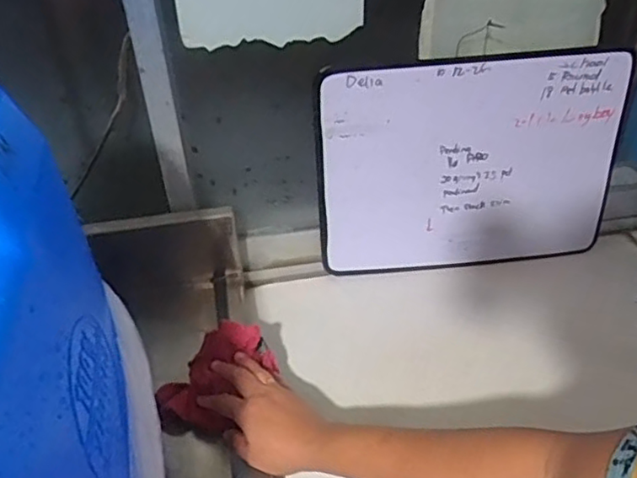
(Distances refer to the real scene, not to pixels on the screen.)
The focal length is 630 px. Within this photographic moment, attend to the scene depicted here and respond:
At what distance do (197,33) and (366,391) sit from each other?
442 millimetres

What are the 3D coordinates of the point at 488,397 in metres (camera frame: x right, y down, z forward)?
(0.194, 0.181, 0.711)

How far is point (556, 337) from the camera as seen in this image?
2.633 feet

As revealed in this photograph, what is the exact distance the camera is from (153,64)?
69.2 cm

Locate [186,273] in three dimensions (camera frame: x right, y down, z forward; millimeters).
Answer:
(-183, 48, 880)

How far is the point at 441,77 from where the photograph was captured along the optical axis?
744 mm

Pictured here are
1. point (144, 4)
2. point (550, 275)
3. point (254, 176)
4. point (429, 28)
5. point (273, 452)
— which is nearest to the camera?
point (273, 452)

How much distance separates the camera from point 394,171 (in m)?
0.810

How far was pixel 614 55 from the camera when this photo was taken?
758 mm

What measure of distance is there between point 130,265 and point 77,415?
0.543 metres

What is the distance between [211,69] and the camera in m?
0.717

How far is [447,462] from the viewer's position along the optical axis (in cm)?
47.8

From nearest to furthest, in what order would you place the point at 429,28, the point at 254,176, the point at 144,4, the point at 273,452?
the point at 273,452 < the point at 144,4 < the point at 429,28 < the point at 254,176

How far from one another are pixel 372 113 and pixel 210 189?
0.733 feet

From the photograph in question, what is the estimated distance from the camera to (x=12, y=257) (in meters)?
0.324

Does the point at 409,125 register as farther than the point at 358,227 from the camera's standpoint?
No

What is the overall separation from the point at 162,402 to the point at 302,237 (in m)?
0.311

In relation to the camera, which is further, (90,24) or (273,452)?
(90,24)

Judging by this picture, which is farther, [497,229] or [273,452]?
[497,229]

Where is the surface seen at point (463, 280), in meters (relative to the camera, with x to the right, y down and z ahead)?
(0.205, 0.059, 0.887)

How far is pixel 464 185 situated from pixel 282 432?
419 millimetres

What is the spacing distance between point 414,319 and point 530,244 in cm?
21.0

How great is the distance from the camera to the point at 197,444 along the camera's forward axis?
639 mm
